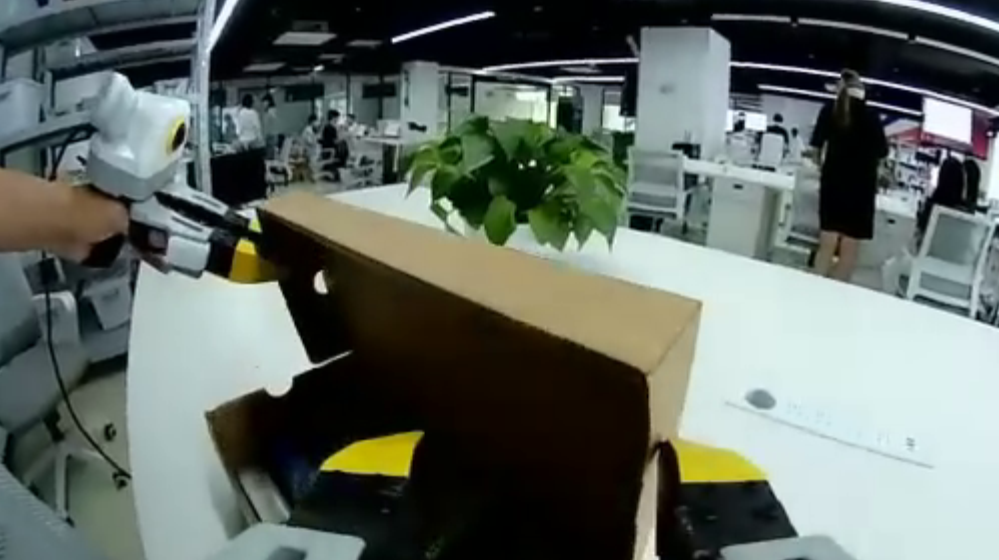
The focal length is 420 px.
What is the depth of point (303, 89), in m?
5.39
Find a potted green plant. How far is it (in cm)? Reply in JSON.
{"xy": [521, 181], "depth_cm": 63.1}
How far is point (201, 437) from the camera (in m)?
0.30
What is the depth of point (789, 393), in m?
0.44
